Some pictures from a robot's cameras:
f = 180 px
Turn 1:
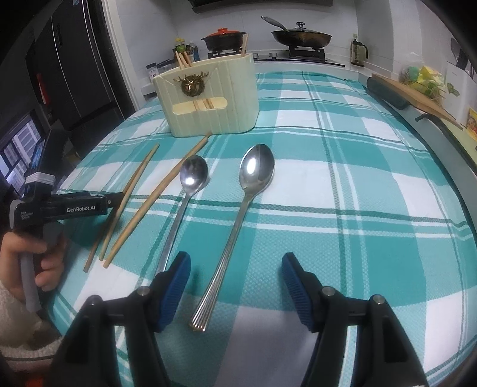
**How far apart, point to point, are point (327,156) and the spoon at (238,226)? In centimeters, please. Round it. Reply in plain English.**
The estimated distance from the spoon at (238,226) to point (327,156) is 16 centimetres.

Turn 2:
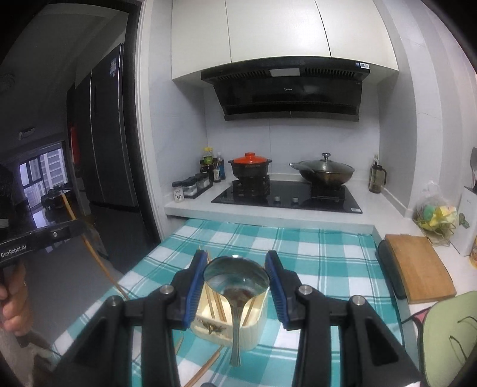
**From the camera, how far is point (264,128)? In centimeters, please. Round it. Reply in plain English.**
The photo places point (264,128) at a depth of 117 centimetres.

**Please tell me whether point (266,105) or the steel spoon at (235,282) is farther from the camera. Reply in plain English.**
Of point (266,105) and the steel spoon at (235,282), the camera is farther from point (266,105).

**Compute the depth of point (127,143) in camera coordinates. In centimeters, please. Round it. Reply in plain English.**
The scene depth at point (127,143) is 80 centimetres.

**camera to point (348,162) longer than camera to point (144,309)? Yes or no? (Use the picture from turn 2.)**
Yes.

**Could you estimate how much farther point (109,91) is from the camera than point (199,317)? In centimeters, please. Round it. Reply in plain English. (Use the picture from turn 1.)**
The additional distance from the camera to point (109,91), beyond point (199,317), is 56 centimetres.

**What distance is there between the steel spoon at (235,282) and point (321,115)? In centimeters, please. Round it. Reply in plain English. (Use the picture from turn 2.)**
distance from the steel spoon at (235,282) to point (321,115) is roughly 121 centimetres

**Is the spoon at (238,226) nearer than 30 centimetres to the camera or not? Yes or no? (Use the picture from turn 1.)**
Yes.

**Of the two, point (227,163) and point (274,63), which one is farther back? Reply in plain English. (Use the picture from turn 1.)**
Checking point (227,163) against point (274,63), the farther from the camera turns out to be point (274,63).

